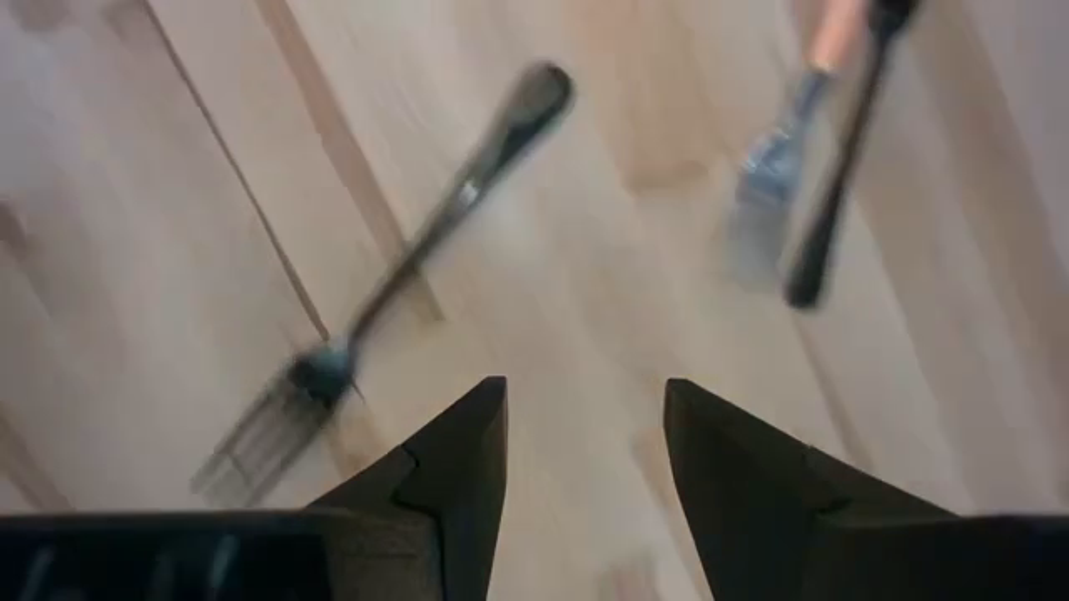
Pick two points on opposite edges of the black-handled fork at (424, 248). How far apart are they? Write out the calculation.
True span: about 22.1 cm
Opposite edges: (216, 503), (567, 74)
Apparent span = sqrt((567 - 216)^2 + (503 - 74)^2) = 554 px
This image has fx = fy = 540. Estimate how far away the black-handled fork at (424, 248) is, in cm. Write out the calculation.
Depth = focal length * true span / apparent span = 540 * 22.1 / 554 = 21.5 cm
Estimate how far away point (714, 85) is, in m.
0.22
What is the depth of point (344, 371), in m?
0.21
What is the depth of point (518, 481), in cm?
22.8
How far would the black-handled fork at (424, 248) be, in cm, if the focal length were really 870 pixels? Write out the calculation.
Depth = focal length * true span / apparent span = 870 * 22.1 / 554 = 34.7 cm
